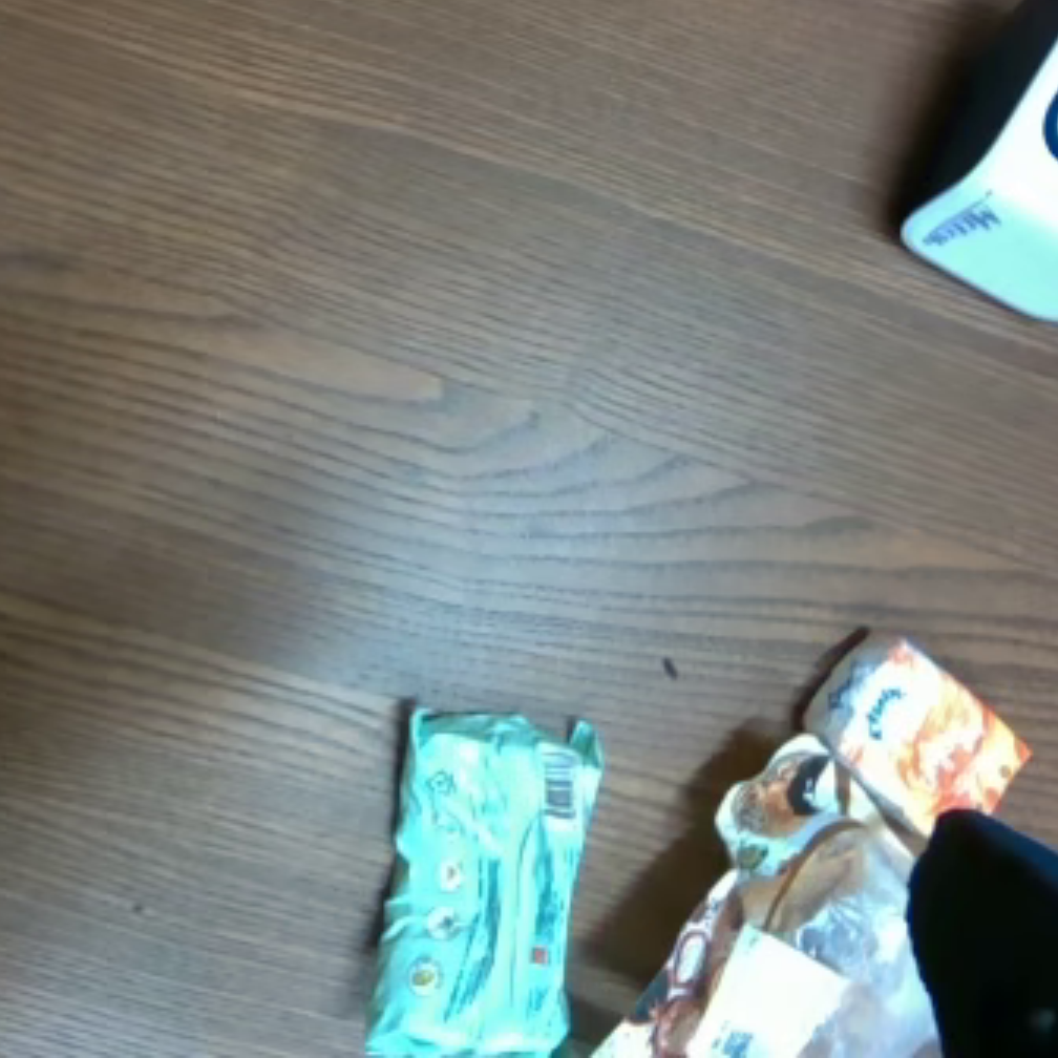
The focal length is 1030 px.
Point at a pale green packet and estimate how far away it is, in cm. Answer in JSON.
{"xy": [495, 779], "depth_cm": 36.9}
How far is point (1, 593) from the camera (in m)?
0.369
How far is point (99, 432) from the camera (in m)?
0.376
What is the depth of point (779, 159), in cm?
42.0
